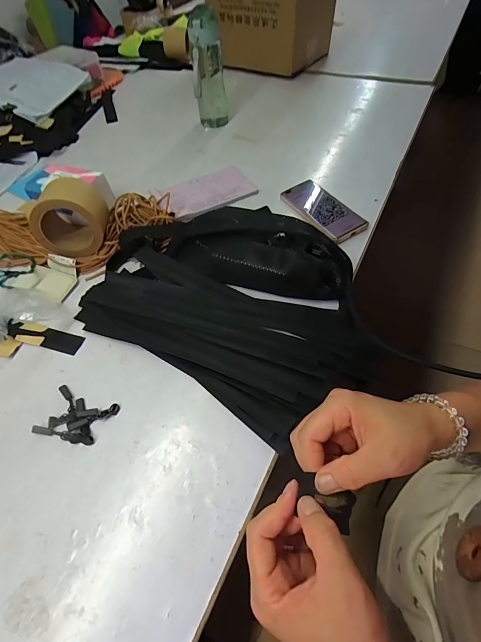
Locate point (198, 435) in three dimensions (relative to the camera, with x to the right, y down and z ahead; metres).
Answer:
(-0.050, 0.136, 0.372)

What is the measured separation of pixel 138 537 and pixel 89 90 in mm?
1087

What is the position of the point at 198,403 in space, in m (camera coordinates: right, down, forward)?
(-0.053, 0.103, 0.394)

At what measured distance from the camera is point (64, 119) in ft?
2.56

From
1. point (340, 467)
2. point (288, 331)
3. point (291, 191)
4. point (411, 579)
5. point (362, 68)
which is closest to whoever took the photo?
point (340, 467)

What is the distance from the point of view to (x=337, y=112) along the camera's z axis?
101.9cm

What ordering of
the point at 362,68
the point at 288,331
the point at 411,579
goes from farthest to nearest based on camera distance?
the point at 362,68, the point at 288,331, the point at 411,579

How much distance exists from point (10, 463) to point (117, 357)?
16.6 centimetres

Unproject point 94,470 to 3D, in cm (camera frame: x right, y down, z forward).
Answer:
(-16.7, 17.1, 35.8)

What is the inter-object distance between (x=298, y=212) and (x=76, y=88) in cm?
74.8

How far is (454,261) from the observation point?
1.74 m

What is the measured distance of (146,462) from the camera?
0.36 meters

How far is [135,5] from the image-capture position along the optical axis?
43.13 inches

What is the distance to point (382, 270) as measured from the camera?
6.052ft

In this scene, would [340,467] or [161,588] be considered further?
[161,588]

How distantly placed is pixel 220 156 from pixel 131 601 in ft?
2.46

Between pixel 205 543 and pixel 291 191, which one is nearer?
pixel 205 543

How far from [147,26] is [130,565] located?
4.865 feet

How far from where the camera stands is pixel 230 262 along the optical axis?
0.46 metres

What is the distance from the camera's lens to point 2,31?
1.64 m

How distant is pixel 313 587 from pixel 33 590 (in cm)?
27.9

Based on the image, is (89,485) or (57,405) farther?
(57,405)

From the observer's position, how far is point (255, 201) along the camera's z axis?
2.005 ft
